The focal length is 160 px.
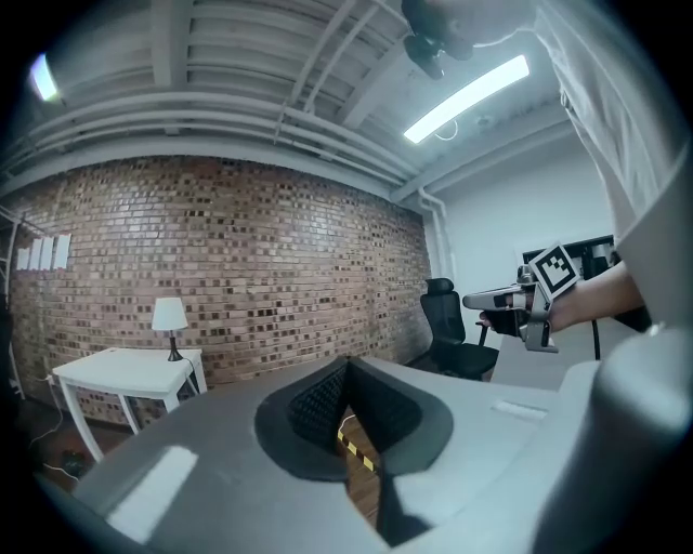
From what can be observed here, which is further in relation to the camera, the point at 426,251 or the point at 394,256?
the point at 426,251

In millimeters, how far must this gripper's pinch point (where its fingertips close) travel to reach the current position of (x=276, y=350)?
1325

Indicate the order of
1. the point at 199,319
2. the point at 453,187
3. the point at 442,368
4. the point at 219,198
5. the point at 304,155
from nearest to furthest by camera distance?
the point at 199,319, the point at 219,198, the point at 442,368, the point at 304,155, the point at 453,187

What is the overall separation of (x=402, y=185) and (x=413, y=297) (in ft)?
5.21

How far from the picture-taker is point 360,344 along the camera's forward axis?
1.61m

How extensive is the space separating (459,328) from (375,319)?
899 millimetres

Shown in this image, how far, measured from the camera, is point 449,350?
1.26 metres

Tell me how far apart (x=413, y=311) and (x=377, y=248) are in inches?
40.13

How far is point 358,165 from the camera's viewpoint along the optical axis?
5.467 feet

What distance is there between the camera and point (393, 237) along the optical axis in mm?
2133

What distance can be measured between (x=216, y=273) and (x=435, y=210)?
2.81m

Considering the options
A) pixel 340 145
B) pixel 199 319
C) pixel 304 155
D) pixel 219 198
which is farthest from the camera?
pixel 304 155

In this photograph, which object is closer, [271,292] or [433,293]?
[271,292]

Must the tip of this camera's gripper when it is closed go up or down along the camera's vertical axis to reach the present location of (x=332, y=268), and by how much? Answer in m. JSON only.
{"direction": "up", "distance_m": 0.122}

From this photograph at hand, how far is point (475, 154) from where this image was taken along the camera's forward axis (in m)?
1.25

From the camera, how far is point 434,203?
214.9cm

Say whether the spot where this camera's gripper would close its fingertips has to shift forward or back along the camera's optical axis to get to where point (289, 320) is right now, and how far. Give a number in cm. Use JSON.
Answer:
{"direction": "forward", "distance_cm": 117.1}

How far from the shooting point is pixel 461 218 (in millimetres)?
2024

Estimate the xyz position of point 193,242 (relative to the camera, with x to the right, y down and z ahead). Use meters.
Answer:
(-1.130, -0.247, 0.950)

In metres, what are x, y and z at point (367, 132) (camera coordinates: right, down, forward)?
(0.273, -1.730, 1.586)

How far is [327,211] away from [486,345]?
2.76 metres

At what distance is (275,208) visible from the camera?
1338 millimetres

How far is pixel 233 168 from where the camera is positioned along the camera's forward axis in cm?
115.3

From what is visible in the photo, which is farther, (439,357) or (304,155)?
(304,155)

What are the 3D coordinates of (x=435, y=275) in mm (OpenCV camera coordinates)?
(1492, -10, 2487)

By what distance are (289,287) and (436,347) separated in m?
1.41

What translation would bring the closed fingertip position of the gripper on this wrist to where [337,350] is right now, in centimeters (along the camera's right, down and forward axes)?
(-8.0, 65.0, 136.1)
